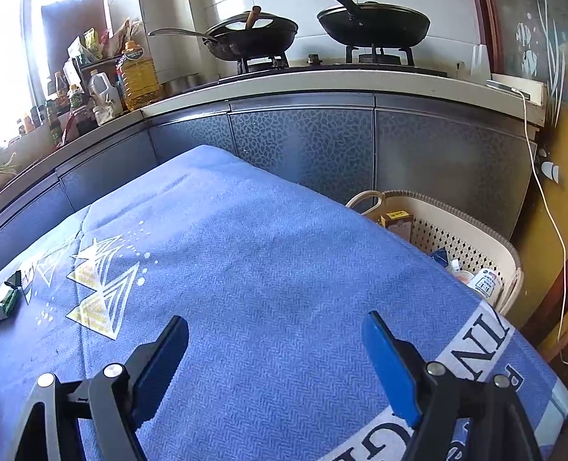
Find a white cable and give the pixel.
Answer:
[544,200]

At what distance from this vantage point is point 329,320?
14.8 cm

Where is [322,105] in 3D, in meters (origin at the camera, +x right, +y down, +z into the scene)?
(0.086, -0.276, 0.519)

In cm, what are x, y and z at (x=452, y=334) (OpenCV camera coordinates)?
(10.6, 6.1, 12.5)

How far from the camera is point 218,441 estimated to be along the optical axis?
0.098 m

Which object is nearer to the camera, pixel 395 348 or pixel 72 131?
pixel 395 348

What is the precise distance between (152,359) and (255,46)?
852mm

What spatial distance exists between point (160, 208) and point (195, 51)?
44.84 inches

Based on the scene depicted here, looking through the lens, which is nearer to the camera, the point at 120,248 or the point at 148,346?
the point at 148,346

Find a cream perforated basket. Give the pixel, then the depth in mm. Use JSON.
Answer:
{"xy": [478, 238], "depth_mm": 348}

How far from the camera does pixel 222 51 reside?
0.662 metres

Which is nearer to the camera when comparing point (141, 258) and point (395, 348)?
point (395, 348)

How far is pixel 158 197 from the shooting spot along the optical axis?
0.973ft

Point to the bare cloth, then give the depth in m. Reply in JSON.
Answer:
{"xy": [272, 267], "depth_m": 0.180}

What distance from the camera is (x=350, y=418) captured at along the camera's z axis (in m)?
0.104

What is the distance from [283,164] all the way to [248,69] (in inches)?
14.87

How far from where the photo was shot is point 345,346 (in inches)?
5.32

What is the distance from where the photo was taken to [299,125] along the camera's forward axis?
22.46 inches

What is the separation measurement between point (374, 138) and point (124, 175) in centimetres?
77.7

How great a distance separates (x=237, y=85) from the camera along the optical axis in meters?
0.553
